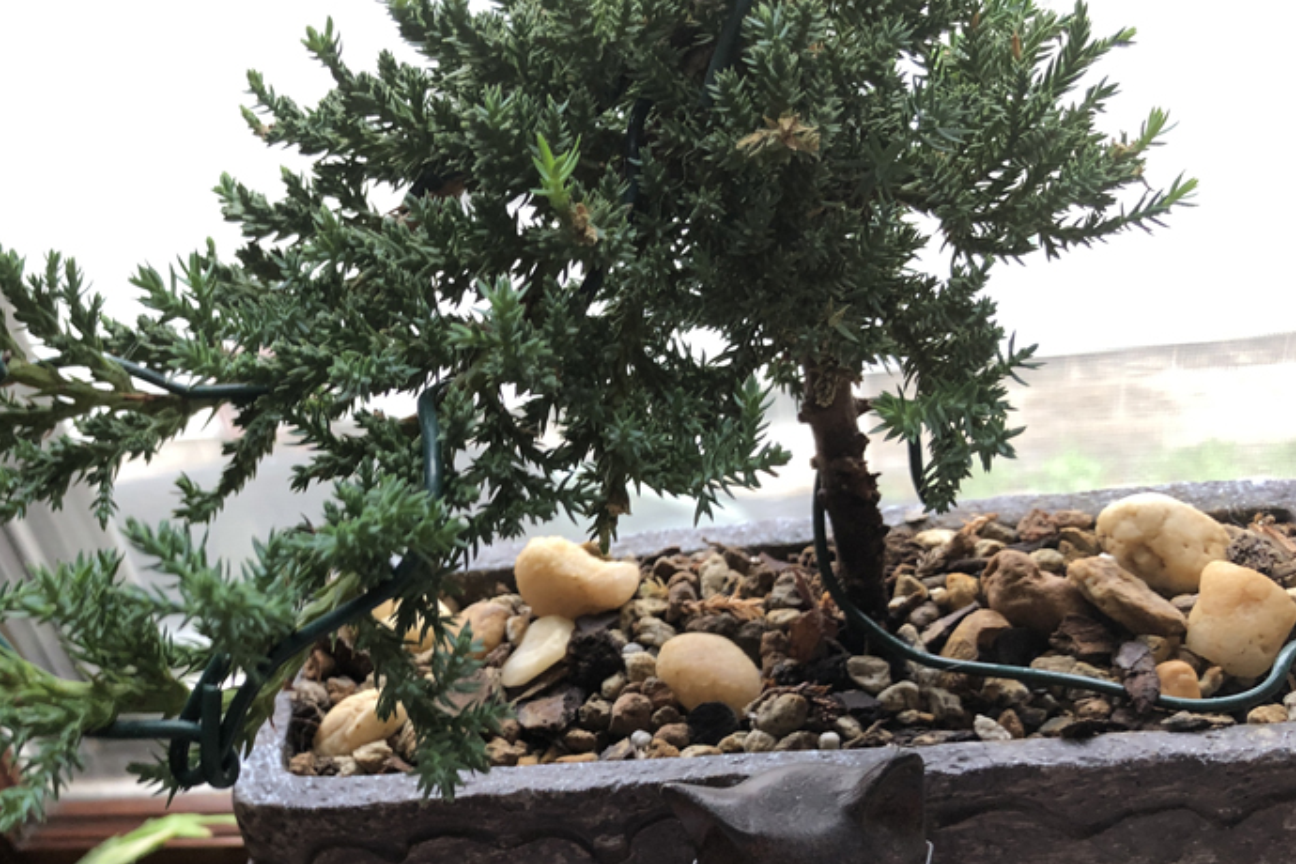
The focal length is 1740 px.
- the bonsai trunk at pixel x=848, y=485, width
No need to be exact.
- 10 millimeters
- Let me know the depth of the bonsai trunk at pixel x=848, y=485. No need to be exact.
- 328 millimeters
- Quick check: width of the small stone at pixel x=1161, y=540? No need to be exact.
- 24 millimeters
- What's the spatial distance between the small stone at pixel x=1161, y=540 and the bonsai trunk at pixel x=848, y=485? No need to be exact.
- 62 millimeters
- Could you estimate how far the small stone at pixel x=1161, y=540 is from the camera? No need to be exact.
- 332 millimeters
